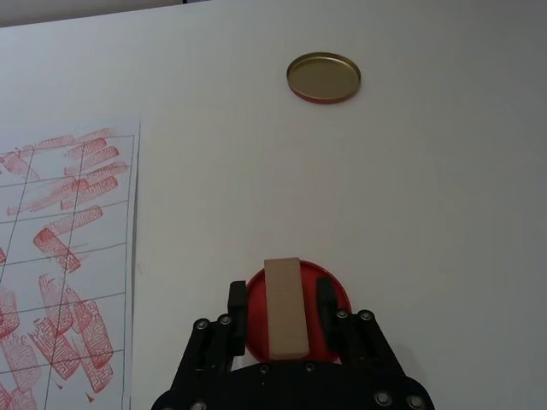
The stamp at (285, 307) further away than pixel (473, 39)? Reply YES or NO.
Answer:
NO
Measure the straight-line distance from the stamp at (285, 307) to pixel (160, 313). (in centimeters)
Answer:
A straight line from the stamp at (285, 307) to pixel (160, 313) would be 8.4cm long.
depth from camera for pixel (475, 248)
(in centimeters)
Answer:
Along the camera's viewing axis, pixel (475, 248) is 21.6cm out.
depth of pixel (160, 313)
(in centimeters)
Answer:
From the lens, pixel (160, 313) is about 19.8cm away.
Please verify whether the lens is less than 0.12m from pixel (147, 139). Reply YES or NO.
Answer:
NO
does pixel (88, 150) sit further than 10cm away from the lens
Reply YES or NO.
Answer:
YES
